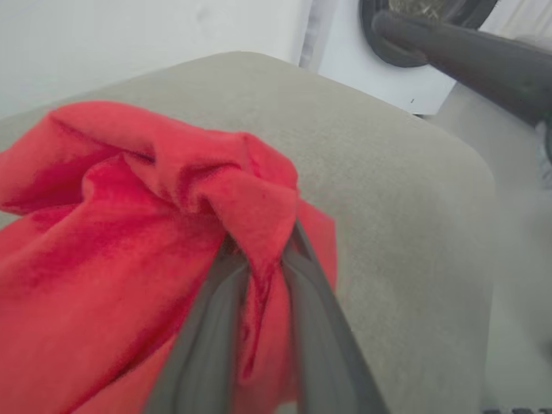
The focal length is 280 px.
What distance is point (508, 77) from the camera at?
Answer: Depth: 10 centimeters.
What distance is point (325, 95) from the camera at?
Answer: Depth: 42 centimeters.
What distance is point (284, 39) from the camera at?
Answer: Depth: 93 centimeters.
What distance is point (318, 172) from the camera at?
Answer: Depth: 28 centimeters.
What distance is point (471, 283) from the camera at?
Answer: Depth: 23 centimeters.
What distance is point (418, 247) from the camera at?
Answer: Depth: 24 centimeters.
